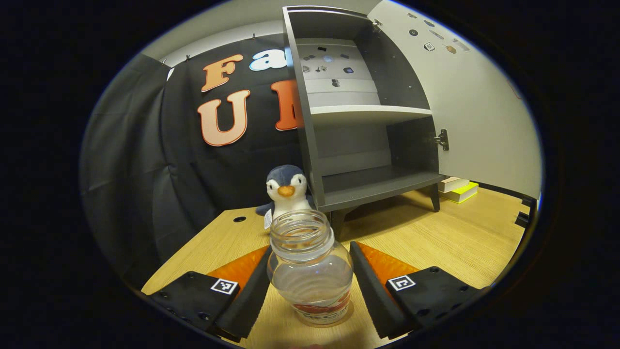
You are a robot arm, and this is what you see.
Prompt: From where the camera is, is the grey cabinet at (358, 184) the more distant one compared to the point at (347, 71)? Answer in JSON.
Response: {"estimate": false}

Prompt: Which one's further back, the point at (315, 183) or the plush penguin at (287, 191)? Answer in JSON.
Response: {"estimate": "plush penguin at (287, 191)"}

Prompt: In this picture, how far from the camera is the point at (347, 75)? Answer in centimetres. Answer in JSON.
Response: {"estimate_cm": 51.9}

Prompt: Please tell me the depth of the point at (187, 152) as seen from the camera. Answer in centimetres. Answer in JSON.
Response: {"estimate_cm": 68.1}

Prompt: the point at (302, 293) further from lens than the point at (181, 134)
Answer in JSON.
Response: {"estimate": false}

